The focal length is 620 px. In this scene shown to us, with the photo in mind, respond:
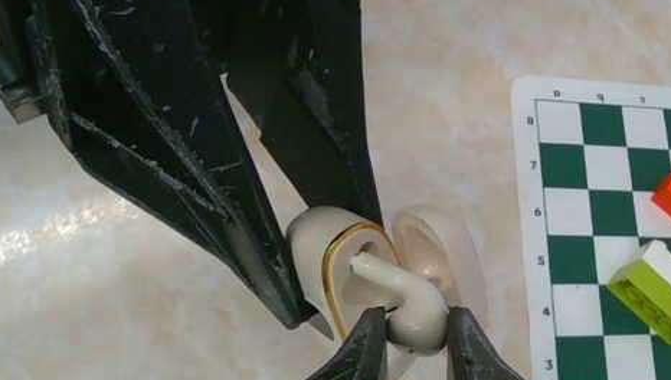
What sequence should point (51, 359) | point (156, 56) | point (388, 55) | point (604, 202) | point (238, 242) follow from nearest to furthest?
point (156, 56), point (238, 242), point (51, 359), point (604, 202), point (388, 55)

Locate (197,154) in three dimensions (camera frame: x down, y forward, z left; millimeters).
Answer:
(-8, 145, 30)

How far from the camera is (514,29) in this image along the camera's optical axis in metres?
0.50

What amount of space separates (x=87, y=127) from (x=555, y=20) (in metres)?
0.43

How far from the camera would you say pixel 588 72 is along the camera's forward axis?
49.0cm

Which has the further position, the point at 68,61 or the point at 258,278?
the point at 258,278

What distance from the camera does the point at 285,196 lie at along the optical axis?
440mm

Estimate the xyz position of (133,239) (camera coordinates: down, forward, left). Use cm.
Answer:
(3.3, 42.7, 12.8)

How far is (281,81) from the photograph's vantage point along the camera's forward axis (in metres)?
0.18

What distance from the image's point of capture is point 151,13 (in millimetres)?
127

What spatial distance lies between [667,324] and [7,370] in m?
0.42

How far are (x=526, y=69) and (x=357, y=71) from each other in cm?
36.1

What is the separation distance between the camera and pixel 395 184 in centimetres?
44.8

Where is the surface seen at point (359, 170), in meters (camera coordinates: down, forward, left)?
(-0.005, 0.170, -0.007)

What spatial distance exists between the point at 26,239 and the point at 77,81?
304mm

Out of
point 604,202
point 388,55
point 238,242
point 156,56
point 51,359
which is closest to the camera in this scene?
point 156,56

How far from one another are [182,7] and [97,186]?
1.095ft

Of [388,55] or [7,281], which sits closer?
[7,281]

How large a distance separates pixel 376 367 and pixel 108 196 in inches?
14.43

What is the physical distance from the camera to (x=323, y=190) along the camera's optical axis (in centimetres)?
18.4

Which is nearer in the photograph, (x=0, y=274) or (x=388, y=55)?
(x=0, y=274)

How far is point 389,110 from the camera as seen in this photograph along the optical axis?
468mm

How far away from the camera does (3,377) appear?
1.293 ft
